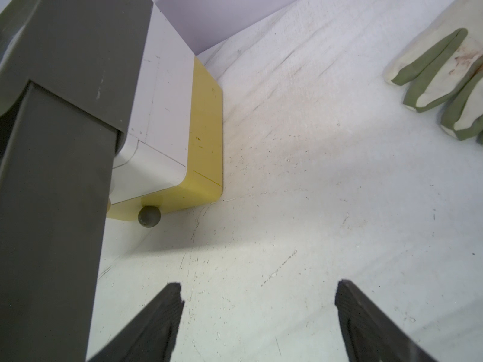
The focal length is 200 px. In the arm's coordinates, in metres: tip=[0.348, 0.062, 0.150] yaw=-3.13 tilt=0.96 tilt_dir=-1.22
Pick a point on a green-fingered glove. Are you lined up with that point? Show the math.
Green-fingered glove: at (474, 62)
Going straight down, the gripper lands at: (314, 283)
Gap right in the image: about 0.178 m
Gap up in the image: about 0.189 m
Image right, in the arm's axes = (cos(yaw), sin(yaw)) = (cos(-3.13), sin(-3.13)) = (-1.000, -0.012)
Image up, in the arm's axes = (-sin(yaw), cos(yaw)) = (0.012, -1.000)
Move = gap right * image right + gap up * image up = 0.178 * (-1.000, -0.012) + 0.189 * (0.012, -1.000) = (-0.176, -0.191) m
Goal = tip + move = (0.348, 0.062) + (-0.176, -0.191) = (0.172, -0.129) m
Length of the move = sqrt((-0.176)^2 + (-0.191)^2) = 0.260 m
Lined up (within 0.02 m)? 0.260 >= 0.02, so no
